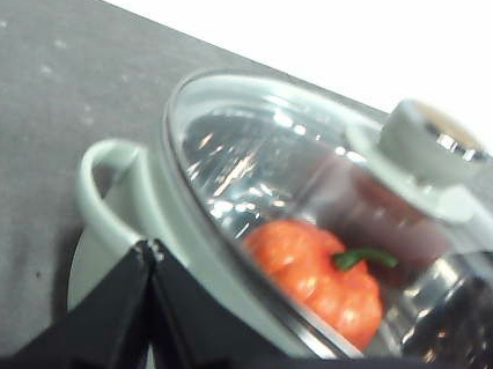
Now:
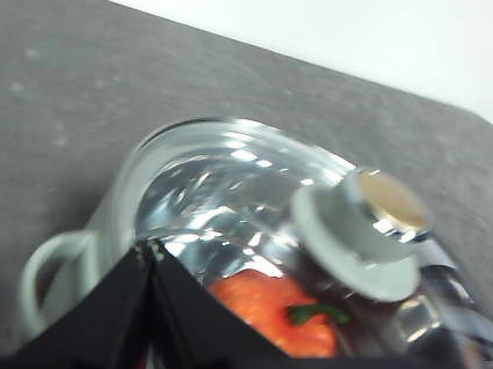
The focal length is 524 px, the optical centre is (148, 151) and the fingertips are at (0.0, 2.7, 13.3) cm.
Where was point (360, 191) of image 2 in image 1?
[418, 112]
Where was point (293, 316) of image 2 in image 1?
[339, 260]
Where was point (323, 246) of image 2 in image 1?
[384, 170]
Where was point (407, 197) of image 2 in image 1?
[461, 125]
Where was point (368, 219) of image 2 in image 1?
[431, 135]
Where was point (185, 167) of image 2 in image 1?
[216, 132]
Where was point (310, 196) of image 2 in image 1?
[363, 132]
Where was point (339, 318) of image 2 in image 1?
[387, 261]
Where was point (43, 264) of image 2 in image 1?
[98, 163]
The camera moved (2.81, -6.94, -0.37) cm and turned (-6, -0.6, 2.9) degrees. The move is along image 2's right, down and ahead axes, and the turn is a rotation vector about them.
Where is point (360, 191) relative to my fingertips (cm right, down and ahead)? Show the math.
In image 1: (418, 112)
Lens distortion: small
Corrected for the turn = (418, 112) rotated by (6, 0.6, -2.9) degrees = (425, 42)
Shift in y = 42 − 191 = -149 px
Pixels from centre = 42 − 151 = -109 px
Depth = (focal length × move down − pixels from centre × move ahead) ÷ shift = (524 × (-6.94) − (-109) × (-0.37)) ÷ (-149) = (-3636.56 − 40.33) ÷ (-149) = -3676.89 ÷ (-149) = 24.7 cm
Right of the camera = (x − centre x) × depth ÷ focal length = (360 − 148) × 24.7 ÷ 524 = 10.0 cm
Down from the camera = (y − centre y) × depth ÷ focal length = (191 − 151) × 24.7 ÷ 524 = 1.9 cm
From the fingertips = (right, down, depth) − fingertips = (10.0, 1.9, 24.7) − (0.0, 2.7, 13.3) = (10.0, -0.8, 11.4) cm
If I closed now, would that point be between the fingertips? no
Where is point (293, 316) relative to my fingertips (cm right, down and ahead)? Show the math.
In image 1: (339, 260)
Lens distortion: small
Corrected for the turn = (339, 260) rotated by (6, 0.6, -2.9) degrees = (346, 194)
Shift in y = 194 − 316 = -122 px
Pixels from centre = 194 − 151 = 43 px
Depth = (focal length × move down − pixels from centre × move ahead) ÷ shift = (524 × (-6.94) − 43 × (-0.37)) ÷ (-122) = (-3636.56 − (-15.91)) ÷ (-122) = -3620.65 ÷ (-122) = 29.7 cm
Right of the camera = (x − centre x) × depth ÷ focal length = (293 − 148) × 29.7 ÷ 524 = 8.2 cm
Down from the camera = (y − centre y) × depth ÷ focal length = (316 − 151) × 29.7 ÷ 524 = 9.4 cm
From the fingertips = (right, down, depth) − fingertips = (8.2, 9.4, 29.7) − (0.0, 2.7, 13.3) = (8.2, 6.7, 16.4) cm
If I closed now, would that point be between the fingertips? no
